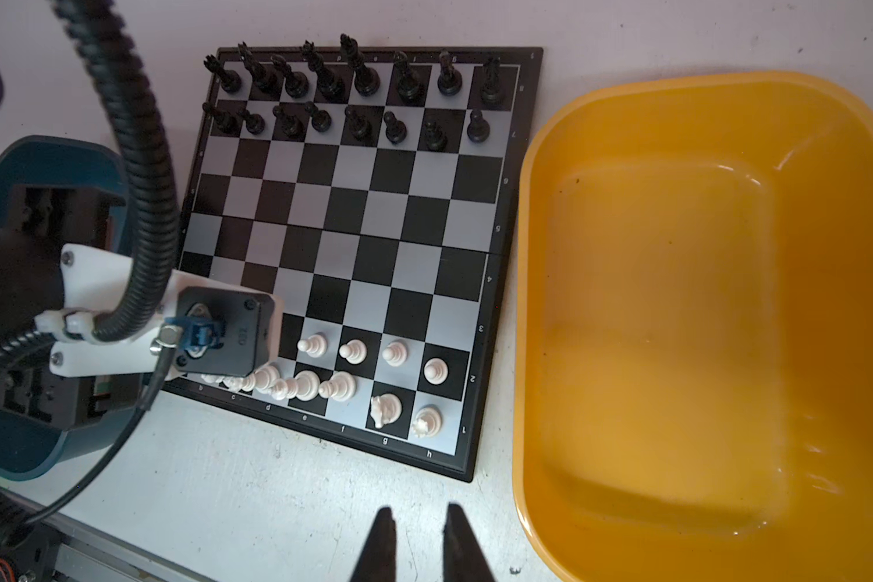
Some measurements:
How much do I need to move up or down, in my own frame, to center the gripper on the black-framed chequered board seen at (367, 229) in inches?
Up 0.1 in
How big is the gap between the gripper tips and the yellow tray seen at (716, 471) in inches?
About 9.1 in
I need to center on the black-framed chequered board. Shift left or right?
Left
